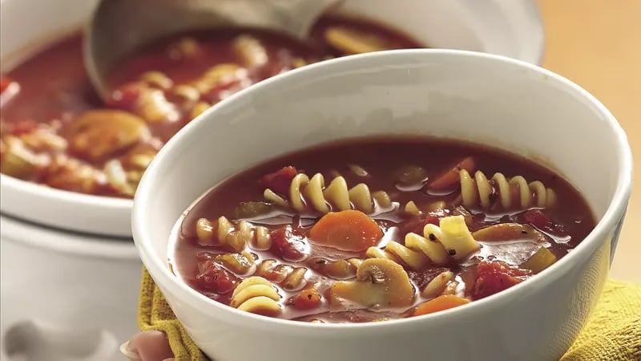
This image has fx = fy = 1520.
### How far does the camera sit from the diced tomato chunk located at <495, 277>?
44.4 cm or so.

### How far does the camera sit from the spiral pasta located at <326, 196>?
50.6 cm or so.

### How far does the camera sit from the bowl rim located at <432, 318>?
40.4 cm or so.

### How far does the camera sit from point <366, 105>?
52.8 cm or so.

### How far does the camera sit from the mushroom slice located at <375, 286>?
44.4 cm or so.

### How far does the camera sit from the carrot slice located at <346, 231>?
47.3 cm or so.

